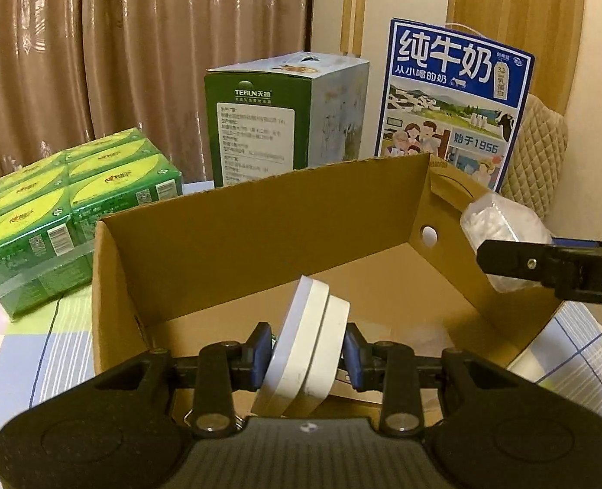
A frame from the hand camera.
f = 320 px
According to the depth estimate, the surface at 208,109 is 332 millimetres from the camera.
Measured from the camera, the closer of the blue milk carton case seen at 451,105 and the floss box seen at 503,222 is the floss box.
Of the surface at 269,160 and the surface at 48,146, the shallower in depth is the surface at 269,160.
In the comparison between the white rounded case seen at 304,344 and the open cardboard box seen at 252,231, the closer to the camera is the white rounded case.
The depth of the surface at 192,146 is 1252 millimetres.
